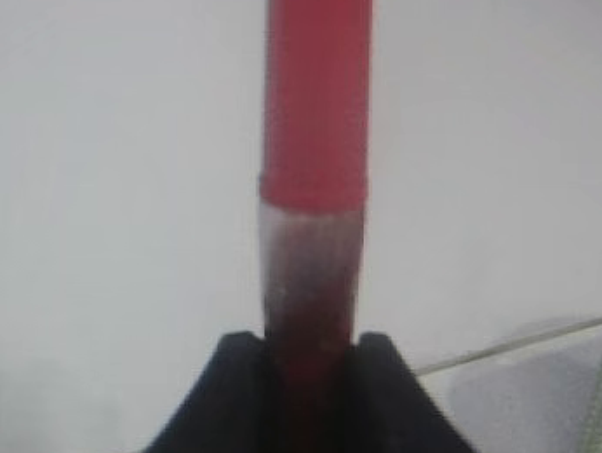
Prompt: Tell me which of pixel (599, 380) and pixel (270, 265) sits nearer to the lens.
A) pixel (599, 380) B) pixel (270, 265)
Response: B)

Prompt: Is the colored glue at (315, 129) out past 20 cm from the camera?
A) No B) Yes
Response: A)

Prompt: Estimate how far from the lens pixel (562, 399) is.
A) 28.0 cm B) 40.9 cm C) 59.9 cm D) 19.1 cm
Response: B)

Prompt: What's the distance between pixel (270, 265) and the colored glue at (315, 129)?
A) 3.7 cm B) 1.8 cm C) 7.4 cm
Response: B)

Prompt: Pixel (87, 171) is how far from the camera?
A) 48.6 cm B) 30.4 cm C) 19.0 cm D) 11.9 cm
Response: A)

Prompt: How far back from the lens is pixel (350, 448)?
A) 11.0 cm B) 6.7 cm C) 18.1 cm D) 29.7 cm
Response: A)

